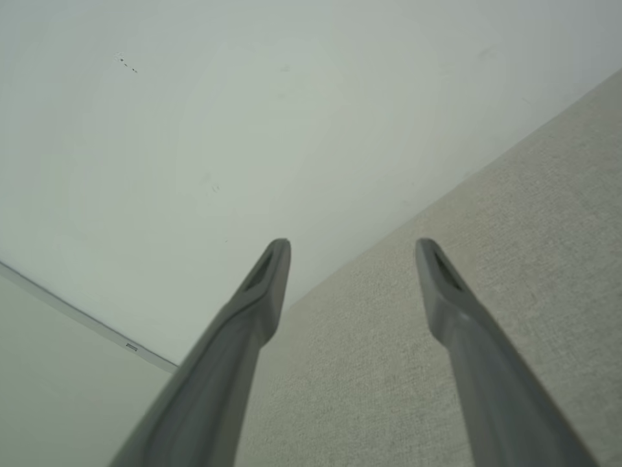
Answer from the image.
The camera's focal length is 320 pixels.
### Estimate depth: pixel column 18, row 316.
96.4 cm

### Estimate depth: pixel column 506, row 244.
26.2 cm

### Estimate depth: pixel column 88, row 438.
91.4 cm

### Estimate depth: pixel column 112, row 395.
100.6 cm

